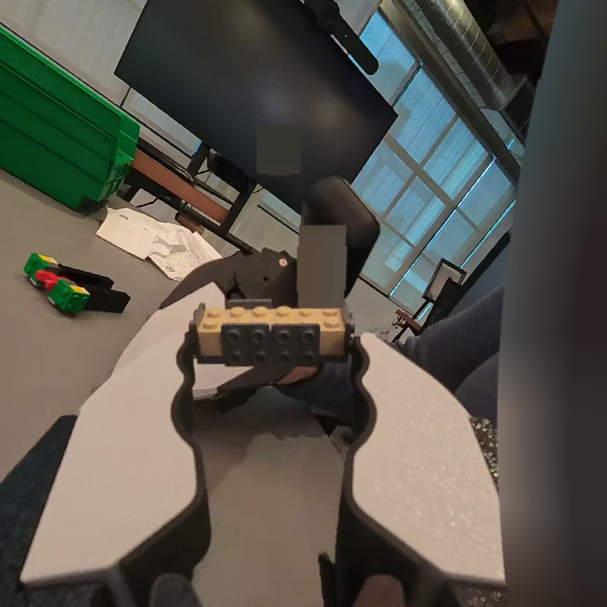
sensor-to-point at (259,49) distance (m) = 2.72
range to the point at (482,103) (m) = 4.38
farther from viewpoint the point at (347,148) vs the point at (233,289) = point at (347,148)
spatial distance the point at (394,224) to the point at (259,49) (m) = 2.94
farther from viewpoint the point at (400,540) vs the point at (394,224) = point at (394,224)
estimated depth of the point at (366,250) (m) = 0.23
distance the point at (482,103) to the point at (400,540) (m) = 4.99
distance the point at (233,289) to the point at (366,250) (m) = 0.09
